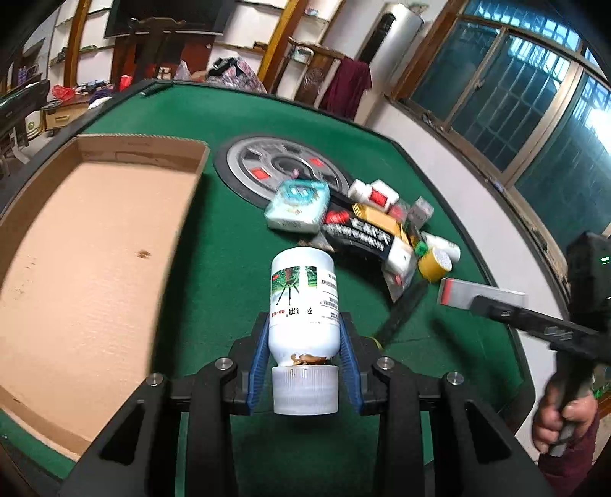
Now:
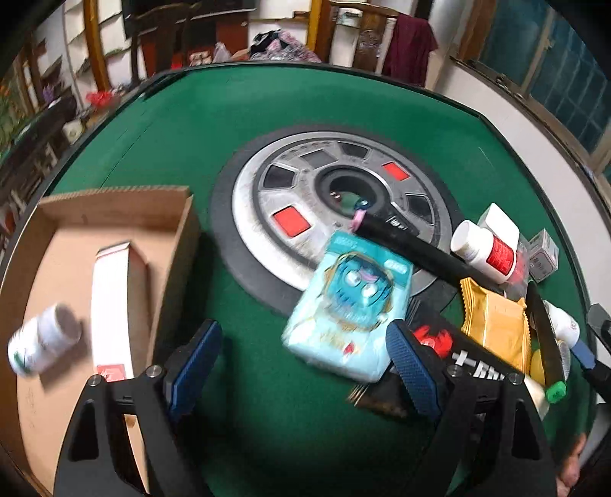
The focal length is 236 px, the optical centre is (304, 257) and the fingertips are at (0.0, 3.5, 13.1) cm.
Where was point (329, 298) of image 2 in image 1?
[284, 198]
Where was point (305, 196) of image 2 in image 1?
[266, 165]
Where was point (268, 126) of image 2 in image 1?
[241, 130]
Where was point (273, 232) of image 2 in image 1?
[251, 176]
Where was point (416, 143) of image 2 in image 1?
[333, 151]
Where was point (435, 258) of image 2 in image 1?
[339, 198]
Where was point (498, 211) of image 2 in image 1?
[382, 183]
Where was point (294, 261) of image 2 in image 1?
[263, 188]
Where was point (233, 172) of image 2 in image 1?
[223, 149]
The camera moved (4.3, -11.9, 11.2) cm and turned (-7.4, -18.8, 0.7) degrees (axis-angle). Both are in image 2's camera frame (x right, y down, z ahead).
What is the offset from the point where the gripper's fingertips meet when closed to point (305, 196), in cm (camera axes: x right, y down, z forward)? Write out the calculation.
Match in image 1: (266, 165)
Lens distortion: too large to triangulate
Depth by eye ≈ 17.5 cm
Right of the camera = (x - centre x) × depth / focal length = (305 - 304) × 17.5 / 236 = 0.1 cm
Down from the camera = (y - centre y) × depth / focal length = (196 - 257) × 17.5 / 236 = -4.5 cm
Offset = (right, down, depth) - fingertips = (0.1, -4.5, 17.5) - (0.0, 3.5, 13.1) = (0.1, -8.0, 4.4) cm
If I closed now, would that point be between the fingertips? no
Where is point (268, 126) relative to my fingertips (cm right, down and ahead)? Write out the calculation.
Match in image 1: (241, 130)
Lens distortion: too large to triangulate
Depth by eye ≈ 22.8 cm
Right of the camera ≈ -4.0 cm
Down from the camera ≈ -14.3 cm
Offset = (right, down, depth) - fingertips = (-4.0, -14.3, 22.8) - (0.0, 3.5, 13.1) = (-4.0, -17.8, 9.7) cm
If I closed now, would that point be between the fingertips? no
